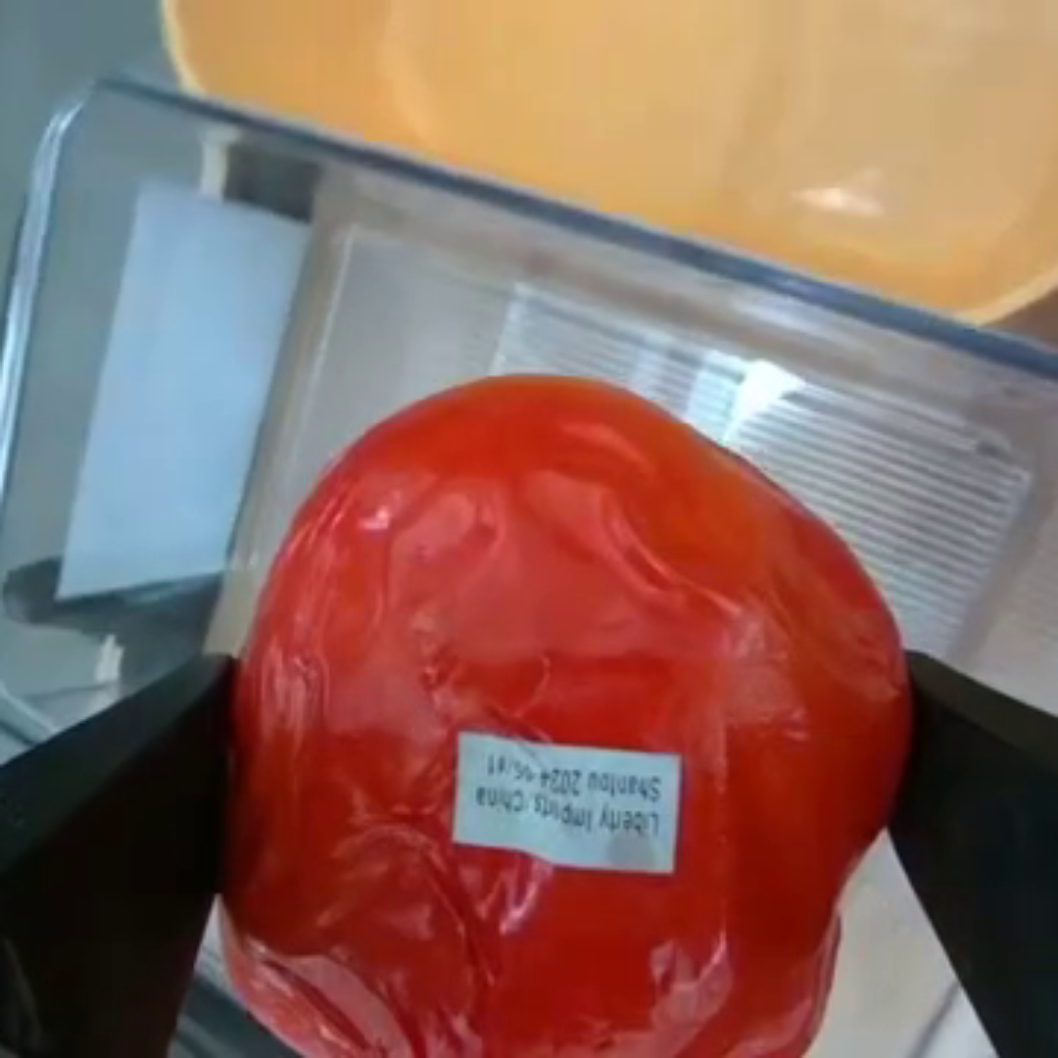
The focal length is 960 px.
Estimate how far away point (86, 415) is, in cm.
24.6
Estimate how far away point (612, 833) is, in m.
0.080
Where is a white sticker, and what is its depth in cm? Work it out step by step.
Pixel: (571, 806)
Edge pixels: (456, 793), (678, 817)
Apparent size = sqrt((678 - 456)**2 + (817 - 793)**2) = 223 px
True size ~ 1.9 cm
Distance from the camera = focal length * true size / apparent size = 960 * 1.9 / 223 = 8.2 cm
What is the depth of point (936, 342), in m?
0.141
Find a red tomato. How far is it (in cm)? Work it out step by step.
Pixel: (559, 586)
Edge pixels: (235, 712), (905, 723)
Apparent size = sqrt((905 - 235)**2 + (723 - 712)**2) = 670 px
True size ~ 6.4 cm
Distance from the camera = focal length * true size / apparent size = 960 * 6.4 / 670 = 9.2 cm
